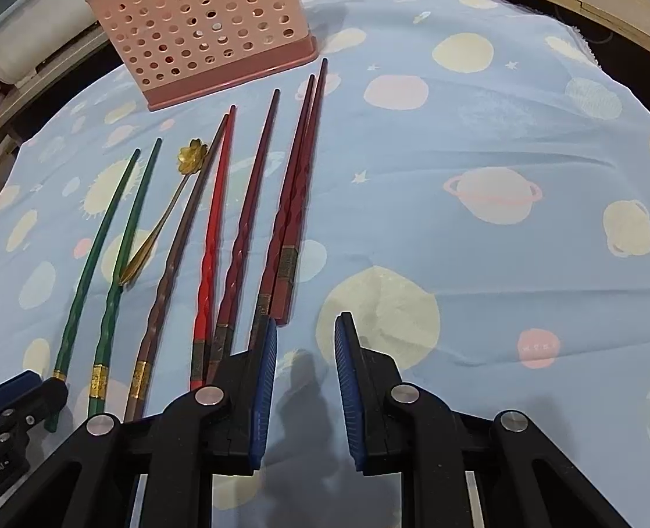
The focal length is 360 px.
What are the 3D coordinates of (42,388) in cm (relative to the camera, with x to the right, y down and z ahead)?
(-15.5, 7.3, 14.6)

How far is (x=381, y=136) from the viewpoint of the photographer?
21.2 cm

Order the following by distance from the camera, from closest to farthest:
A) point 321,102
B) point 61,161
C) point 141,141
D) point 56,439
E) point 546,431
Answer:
1. point 546,431
2. point 56,439
3. point 321,102
4. point 141,141
5. point 61,161

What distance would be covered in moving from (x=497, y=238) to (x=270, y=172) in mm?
139

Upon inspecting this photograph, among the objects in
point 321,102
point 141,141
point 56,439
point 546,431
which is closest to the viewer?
point 546,431

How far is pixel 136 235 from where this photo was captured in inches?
8.65

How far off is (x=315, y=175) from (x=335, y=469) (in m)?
0.156

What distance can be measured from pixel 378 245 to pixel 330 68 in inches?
7.27

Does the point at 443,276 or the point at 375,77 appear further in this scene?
the point at 375,77

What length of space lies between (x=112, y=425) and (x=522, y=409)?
0.136 meters

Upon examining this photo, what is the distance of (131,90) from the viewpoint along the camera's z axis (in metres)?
0.373

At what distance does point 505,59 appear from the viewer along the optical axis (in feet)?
0.735

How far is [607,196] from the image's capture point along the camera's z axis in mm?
153

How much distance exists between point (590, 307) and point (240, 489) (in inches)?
6.61

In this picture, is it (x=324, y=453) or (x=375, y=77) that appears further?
(x=375, y=77)

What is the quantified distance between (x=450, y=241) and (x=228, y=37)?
0.254m

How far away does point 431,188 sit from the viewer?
0.183m

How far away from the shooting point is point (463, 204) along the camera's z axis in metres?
0.173

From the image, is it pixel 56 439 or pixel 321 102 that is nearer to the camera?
pixel 56 439

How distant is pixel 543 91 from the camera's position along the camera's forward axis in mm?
202

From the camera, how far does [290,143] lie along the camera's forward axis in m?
0.228

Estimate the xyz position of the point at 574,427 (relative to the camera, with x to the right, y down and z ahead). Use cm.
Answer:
(9.9, 6.6, 10.7)

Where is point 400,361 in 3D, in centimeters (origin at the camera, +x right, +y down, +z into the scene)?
(3.1, 4.0, 14.0)
